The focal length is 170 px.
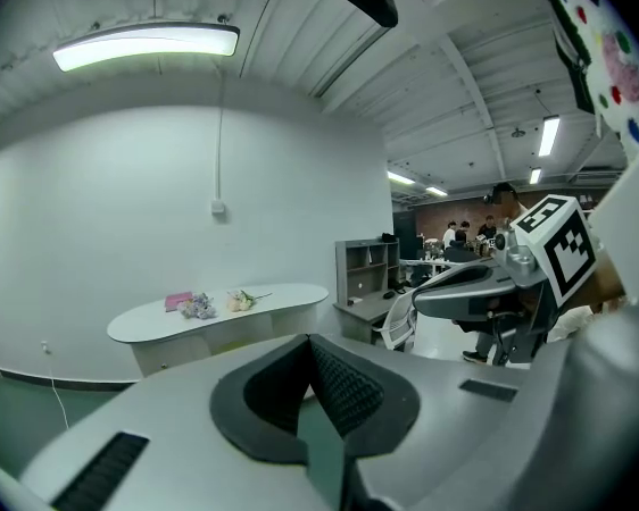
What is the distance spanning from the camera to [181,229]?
2.947 feet

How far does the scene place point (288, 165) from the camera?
4.144 ft

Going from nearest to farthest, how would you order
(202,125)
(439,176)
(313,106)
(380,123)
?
(202,125) → (313,106) → (380,123) → (439,176)

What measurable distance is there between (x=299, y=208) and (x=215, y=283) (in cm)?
84.1

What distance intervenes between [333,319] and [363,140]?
195.6cm

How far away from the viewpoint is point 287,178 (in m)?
1.264

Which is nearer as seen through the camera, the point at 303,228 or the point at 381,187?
the point at 303,228

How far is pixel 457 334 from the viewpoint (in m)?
1.681

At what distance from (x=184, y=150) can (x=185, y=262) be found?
2.547 feet

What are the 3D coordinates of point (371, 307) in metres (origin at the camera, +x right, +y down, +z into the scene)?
(0.453, 0.452, 1.440)

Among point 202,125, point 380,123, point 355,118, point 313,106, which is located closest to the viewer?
point 202,125

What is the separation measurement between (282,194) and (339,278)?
34.18 inches

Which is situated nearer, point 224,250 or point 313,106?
point 224,250

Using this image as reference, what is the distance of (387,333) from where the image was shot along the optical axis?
1244 mm

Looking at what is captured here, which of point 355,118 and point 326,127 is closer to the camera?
point 326,127

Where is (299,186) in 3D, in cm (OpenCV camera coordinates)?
(-15.9, -56.2, 132.5)

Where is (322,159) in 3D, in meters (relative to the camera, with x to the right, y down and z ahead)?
(0.033, -0.875, 1.430)

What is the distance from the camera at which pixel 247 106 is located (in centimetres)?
105.1

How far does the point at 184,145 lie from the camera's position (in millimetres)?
850

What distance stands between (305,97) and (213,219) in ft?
4.914

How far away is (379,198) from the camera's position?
1.821 m

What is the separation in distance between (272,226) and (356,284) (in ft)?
3.220

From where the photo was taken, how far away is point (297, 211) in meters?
1.324
